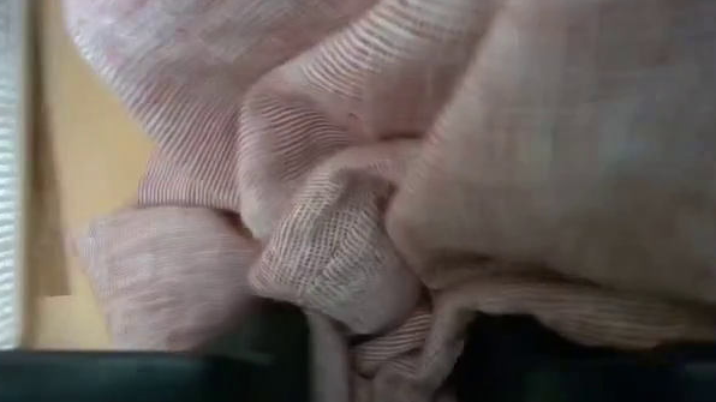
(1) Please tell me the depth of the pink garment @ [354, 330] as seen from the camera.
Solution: about 8.1 cm
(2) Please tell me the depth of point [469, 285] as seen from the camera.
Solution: about 8.0 cm
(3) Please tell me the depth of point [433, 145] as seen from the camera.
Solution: about 7.4 cm
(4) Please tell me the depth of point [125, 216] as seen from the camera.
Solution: about 9.8 cm
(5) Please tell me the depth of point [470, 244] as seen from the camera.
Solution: about 7.5 cm
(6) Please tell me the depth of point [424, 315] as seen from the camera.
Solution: about 8.1 cm
